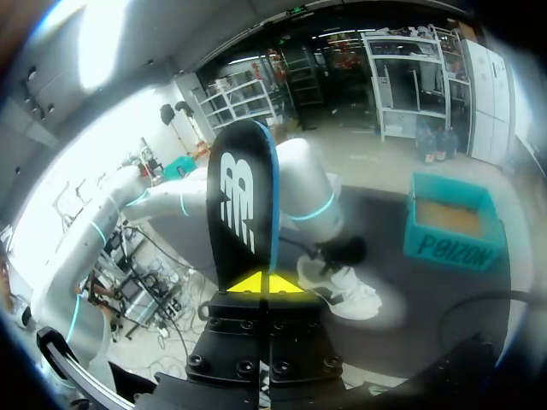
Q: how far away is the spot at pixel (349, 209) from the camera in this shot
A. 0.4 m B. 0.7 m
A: B
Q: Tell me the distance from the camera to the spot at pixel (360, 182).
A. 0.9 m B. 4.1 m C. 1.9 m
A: C
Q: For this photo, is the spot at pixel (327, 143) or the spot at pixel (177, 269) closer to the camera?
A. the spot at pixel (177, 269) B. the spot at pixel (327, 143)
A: A
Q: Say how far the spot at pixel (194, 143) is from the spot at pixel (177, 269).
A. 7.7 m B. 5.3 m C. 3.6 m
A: C
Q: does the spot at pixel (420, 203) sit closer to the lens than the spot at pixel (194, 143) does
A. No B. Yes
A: B
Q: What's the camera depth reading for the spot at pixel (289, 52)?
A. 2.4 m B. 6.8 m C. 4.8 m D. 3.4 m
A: D
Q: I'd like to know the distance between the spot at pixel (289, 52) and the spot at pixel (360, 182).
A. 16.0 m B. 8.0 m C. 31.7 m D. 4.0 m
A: D
